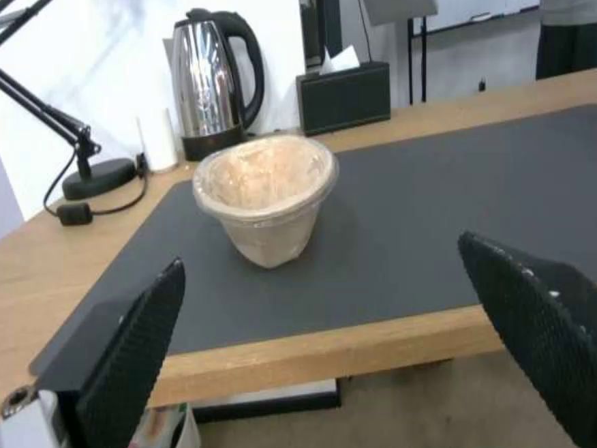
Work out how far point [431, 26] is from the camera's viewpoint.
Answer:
Roughly 98.6 inches.
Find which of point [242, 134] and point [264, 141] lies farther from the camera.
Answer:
That's point [242, 134].
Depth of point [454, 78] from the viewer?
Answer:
About 110.1 inches.
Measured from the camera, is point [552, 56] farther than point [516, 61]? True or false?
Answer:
false
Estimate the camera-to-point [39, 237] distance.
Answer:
Point [39, 237] sits about 21.7 inches away.
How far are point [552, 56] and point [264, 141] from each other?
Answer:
Somewhere around 44.1 inches.
